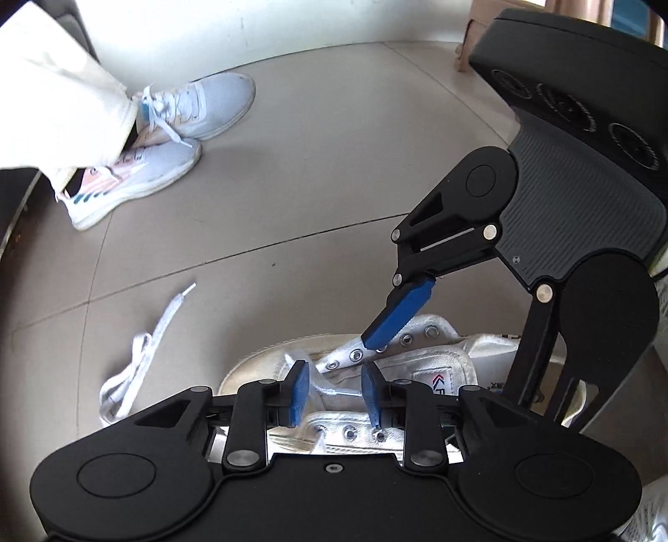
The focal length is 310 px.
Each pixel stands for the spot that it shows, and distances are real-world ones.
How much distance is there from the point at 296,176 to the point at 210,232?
12.1 centimetres

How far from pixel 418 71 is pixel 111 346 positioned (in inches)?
27.23

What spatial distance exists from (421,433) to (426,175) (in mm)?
326

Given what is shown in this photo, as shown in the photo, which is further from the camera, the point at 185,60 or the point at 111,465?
the point at 185,60

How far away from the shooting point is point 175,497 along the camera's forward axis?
4.4 cm

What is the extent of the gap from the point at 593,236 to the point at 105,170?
20.54 inches

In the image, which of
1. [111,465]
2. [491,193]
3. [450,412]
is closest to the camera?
[111,465]

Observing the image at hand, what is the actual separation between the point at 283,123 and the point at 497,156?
41.5cm

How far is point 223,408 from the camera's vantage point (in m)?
0.089

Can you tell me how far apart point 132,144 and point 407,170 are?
38.7 centimetres

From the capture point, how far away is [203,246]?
1.043 ft

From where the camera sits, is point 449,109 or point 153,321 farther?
point 449,109

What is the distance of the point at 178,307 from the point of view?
0.920 ft

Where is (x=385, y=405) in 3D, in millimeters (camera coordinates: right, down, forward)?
(14, 37, 101)

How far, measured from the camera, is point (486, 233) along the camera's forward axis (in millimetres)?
122

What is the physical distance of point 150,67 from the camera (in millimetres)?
566

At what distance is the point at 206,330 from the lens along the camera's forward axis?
264 millimetres

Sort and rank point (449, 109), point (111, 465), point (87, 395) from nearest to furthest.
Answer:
point (111, 465)
point (87, 395)
point (449, 109)

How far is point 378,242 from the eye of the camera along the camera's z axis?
293 millimetres

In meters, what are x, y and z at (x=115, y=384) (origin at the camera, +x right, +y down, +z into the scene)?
(-0.213, 0.085, 0.234)

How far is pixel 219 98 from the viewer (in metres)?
0.370

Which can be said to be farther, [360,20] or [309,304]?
[360,20]

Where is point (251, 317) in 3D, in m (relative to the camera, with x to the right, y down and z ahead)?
(-0.079, 0.020, 0.267)
